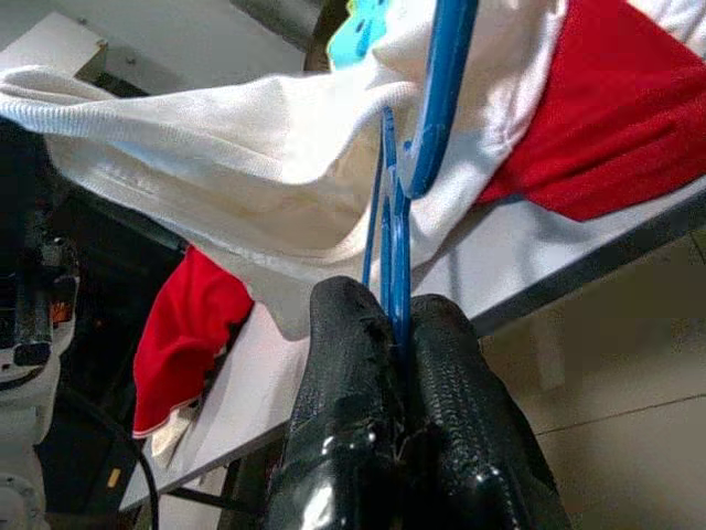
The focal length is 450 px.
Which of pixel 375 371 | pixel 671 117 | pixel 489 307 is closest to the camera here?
pixel 375 371

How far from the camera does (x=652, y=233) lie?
155 millimetres

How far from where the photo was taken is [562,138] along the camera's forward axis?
18.5 cm

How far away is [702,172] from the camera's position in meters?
0.142

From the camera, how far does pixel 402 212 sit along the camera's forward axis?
3.53 inches

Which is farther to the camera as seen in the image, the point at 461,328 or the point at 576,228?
the point at 576,228

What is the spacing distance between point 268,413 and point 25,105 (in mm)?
303

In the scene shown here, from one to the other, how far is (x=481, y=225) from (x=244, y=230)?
0.393ft

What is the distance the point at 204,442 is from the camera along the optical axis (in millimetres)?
518

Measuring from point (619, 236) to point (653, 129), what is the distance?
0.038 meters

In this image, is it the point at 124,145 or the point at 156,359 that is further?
the point at 156,359

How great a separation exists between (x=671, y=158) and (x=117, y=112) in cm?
19.6

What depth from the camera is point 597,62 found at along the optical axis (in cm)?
18.1

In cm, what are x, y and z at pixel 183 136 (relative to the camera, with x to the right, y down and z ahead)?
(-6.9, -5.1, 17.9)

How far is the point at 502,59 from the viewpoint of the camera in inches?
8.20

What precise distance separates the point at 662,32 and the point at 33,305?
0.281m

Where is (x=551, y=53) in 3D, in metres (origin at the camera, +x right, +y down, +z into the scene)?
(0.089, -0.094, 0.199)

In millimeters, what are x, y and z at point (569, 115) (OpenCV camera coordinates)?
(90, -61, 185)

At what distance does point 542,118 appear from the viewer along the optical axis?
19.8cm

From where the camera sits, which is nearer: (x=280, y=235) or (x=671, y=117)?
(x=671, y=117)

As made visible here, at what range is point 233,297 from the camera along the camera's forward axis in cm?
67.7

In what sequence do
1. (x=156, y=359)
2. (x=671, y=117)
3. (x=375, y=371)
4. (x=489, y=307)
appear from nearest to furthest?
1. (x=375, y=371)
2. (x=671, y=117)
3. (x=489, y=307)
4. (x=156, y=359)

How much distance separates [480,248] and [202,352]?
0.534 metres
